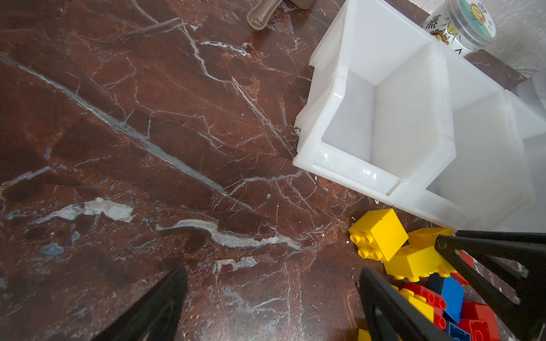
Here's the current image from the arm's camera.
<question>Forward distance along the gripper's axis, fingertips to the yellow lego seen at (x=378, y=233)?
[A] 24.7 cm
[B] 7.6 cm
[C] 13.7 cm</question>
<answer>[B]</answer>
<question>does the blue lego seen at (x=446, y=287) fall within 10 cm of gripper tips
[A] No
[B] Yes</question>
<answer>[A]</answer>
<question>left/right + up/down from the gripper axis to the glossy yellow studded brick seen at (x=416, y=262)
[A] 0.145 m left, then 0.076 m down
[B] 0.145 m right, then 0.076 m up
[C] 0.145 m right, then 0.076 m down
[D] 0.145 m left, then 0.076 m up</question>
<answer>[C]</answer>
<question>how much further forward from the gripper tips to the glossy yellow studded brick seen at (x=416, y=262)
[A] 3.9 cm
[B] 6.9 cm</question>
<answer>[B]</answer>
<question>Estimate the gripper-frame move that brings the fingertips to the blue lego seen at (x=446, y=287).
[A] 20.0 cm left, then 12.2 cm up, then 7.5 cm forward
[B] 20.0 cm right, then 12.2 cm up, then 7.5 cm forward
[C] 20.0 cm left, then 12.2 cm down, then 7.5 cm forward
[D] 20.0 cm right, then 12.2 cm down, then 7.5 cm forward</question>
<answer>[D]</answer>
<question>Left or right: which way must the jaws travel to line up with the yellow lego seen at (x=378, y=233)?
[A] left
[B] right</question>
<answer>[B]</answer>
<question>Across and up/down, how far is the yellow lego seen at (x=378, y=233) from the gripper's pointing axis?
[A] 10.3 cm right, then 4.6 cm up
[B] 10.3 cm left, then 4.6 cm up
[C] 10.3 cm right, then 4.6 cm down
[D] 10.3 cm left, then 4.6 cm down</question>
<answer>[C]</answer>
